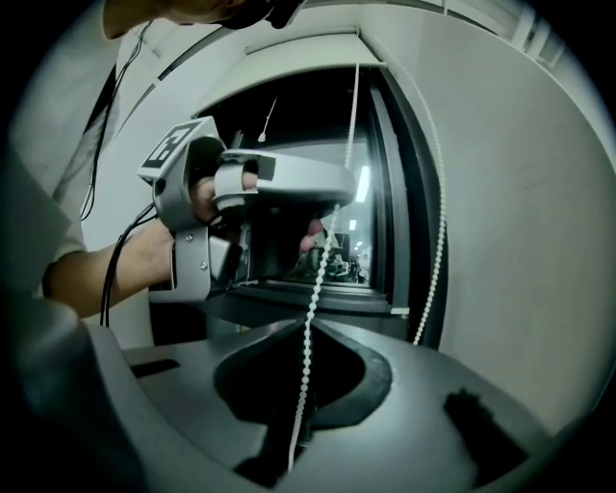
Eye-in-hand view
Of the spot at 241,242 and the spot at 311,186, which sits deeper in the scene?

The spot at 241,242

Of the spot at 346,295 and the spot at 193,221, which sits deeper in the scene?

The spot at 346,295

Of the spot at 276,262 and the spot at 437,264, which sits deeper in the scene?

The spot at 437,264

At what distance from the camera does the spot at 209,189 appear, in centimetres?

Roughly 10.3 centimetres

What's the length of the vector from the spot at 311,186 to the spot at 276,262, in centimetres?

Roughly 8.2 centimetres

